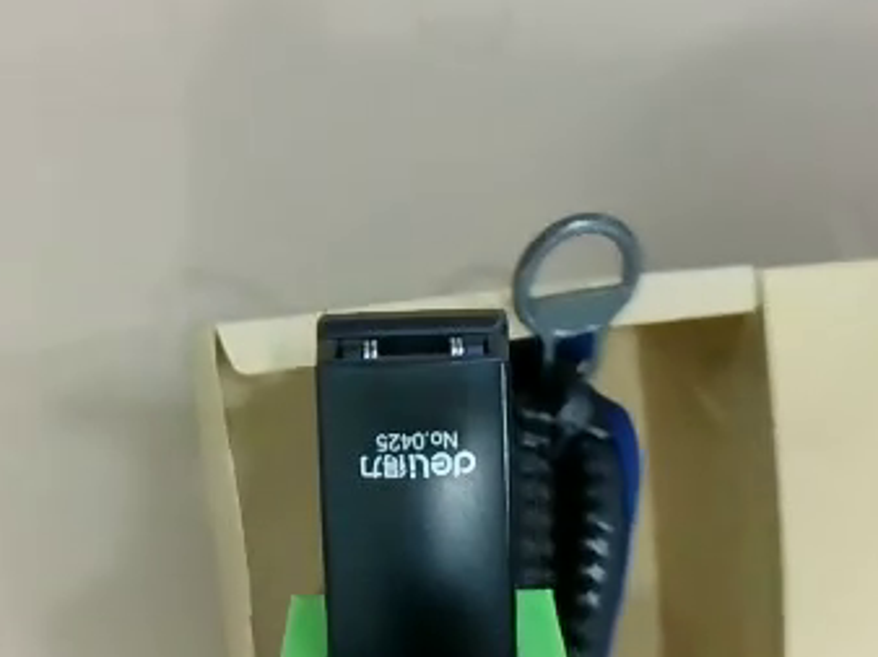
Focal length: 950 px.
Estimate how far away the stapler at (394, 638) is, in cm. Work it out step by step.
True span ≈ 2.6 cm
Endpoints: (326, 640), (516, 636)
Span in pixels = √((516 − 326)² + (640 − 636)²) = 190 px
Distance = focal length × true span ÷ span in pixels = 950 × 2.6 ÷ 190 = 13.0 cm
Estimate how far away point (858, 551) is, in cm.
31.7
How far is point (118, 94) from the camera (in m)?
0.33
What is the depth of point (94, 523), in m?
0.33
